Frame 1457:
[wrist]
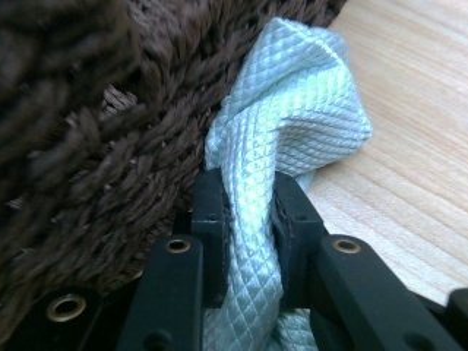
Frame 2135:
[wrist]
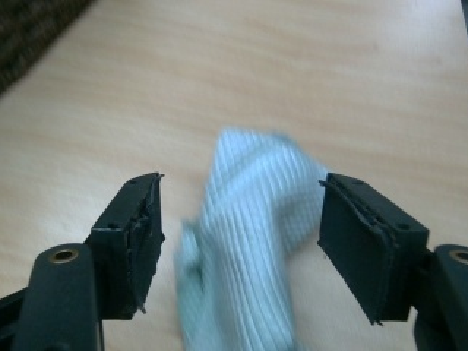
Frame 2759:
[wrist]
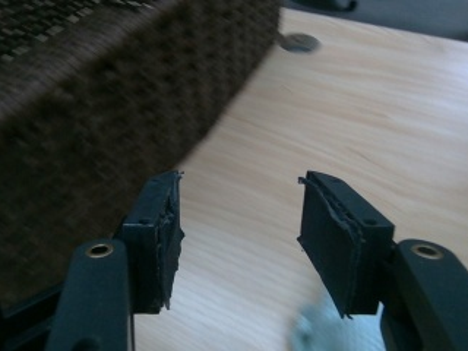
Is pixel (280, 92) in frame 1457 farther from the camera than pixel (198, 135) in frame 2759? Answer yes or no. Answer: no
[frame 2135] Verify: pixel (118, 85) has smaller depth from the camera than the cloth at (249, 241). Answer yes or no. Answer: no
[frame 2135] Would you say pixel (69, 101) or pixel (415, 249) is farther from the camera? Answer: pixel (69, 101)
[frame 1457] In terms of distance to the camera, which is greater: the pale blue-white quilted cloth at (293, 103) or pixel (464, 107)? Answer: pixel (464, 107)
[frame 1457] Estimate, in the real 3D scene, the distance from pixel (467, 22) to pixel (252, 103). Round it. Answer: 0.14 m
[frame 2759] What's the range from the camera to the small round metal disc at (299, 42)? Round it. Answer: 0.39 m
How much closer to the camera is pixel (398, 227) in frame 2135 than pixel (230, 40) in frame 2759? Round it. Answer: 0.20 m
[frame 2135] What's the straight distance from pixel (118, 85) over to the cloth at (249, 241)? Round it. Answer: 0.15 m
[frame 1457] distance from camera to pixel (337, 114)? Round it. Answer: 0.09 m
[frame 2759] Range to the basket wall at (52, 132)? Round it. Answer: 0.14 m
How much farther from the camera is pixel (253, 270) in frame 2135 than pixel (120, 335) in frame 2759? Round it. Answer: 0.05 m
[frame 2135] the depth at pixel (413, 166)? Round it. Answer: 0.18 m
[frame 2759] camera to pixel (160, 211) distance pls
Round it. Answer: 0.08 m
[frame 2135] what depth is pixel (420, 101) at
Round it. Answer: 0.21 m
